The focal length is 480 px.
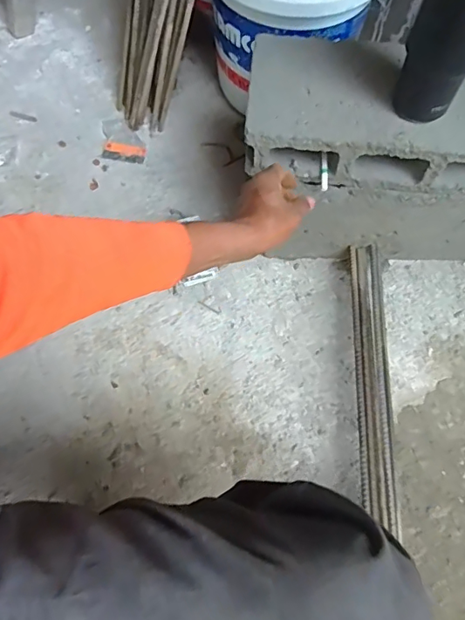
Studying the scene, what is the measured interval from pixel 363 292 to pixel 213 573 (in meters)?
0.584

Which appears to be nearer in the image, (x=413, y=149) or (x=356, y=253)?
(x=413, y=149)

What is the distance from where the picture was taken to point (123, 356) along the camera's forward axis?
798 mm

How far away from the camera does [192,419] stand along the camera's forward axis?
2.521ft

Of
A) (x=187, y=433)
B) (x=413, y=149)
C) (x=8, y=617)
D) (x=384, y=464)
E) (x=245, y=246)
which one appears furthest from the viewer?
(x=187, y=433)

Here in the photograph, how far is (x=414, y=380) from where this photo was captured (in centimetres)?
79.3

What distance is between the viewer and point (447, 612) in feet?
2.278

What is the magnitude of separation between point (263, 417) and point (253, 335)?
0.133 m

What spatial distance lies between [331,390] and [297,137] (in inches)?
15.95

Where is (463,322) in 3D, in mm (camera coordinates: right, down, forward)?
(395, 19, 825)

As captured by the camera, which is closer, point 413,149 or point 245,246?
point 245,246

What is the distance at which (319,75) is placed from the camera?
2.064ft

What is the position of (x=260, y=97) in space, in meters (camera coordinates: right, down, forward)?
(0.037, -0.284, 0.619)

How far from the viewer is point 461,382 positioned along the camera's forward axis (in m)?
0.793

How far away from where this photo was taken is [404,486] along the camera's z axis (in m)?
0.750

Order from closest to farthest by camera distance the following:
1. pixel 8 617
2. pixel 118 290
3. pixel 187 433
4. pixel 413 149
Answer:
pixel 8 617, pixel 118 290, pixel 413 149, pixel 187 433

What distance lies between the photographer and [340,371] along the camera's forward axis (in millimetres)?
804

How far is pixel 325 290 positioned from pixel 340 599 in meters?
0.647

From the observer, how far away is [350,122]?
0.607 meters

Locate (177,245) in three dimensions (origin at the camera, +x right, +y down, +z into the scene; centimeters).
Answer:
(-5.1, -6.1, 44.6)

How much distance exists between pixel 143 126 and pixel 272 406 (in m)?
0.606

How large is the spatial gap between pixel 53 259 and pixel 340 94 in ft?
1.509
